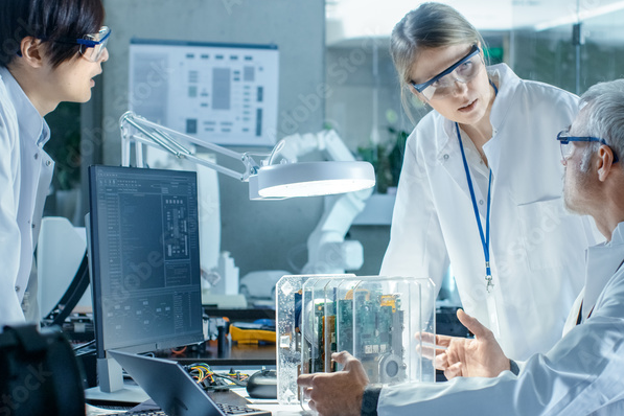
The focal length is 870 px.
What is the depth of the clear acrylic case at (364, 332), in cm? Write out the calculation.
Opposite edges: (277, 331), (434, 331)
Real span ~ 30.6 cm
Span in pixels = 434 - 277 = 157 px
Depth = focal length * real span / span in pixels = 870 * 30.6 / 157 = 169.6 cm
